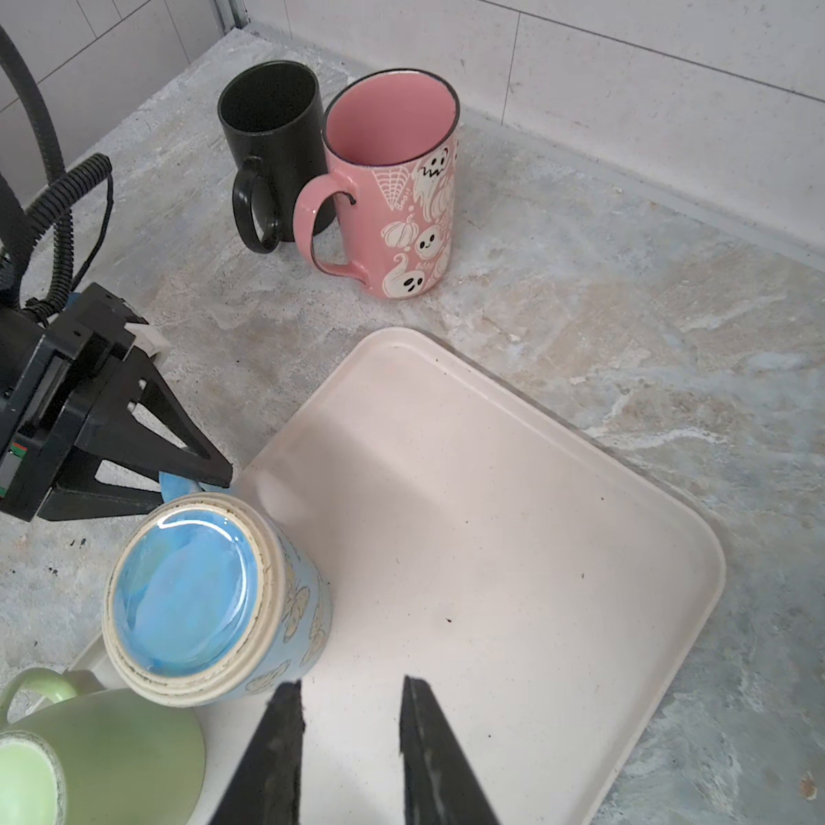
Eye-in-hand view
What's the vertical misalignment between the gripper heading and the black mug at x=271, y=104, seen in the wrist cam, in meters?
=> up: 0.151 m
Which direction and how far sideways to align the fingertips with the handle at x=252, y=167, in meters?
=> left: 0.070 m
What lateral offset do the fingertips have to make up to be aligned with the black mug, in meters?
=> left: 0.061 m
Estimate how far the tray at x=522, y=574 sits to the left or right of the gripper tips. [meters]
=> right: 0.110 m
would 0.6 m of forward travel leave the gripper short of the handle at x=252, y=167
=> no
